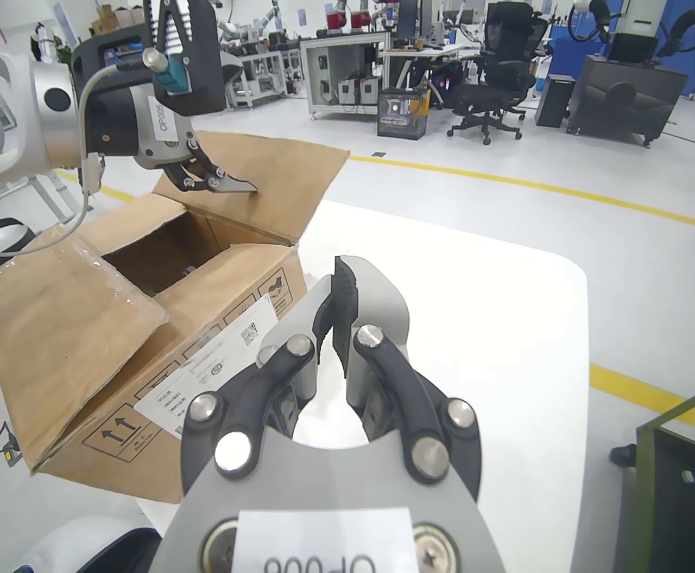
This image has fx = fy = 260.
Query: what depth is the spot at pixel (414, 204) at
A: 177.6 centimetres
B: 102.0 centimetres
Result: A
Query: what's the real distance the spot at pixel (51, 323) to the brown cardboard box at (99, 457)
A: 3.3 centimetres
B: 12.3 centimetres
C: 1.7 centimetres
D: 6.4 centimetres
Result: B
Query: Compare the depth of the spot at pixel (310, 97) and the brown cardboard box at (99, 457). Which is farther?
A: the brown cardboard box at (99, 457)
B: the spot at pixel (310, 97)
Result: B
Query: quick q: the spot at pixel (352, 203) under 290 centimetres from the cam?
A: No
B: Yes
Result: B
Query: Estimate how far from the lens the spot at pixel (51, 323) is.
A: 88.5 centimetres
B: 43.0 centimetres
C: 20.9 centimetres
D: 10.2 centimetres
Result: C
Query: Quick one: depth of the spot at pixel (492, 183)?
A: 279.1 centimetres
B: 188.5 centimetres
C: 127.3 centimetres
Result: B
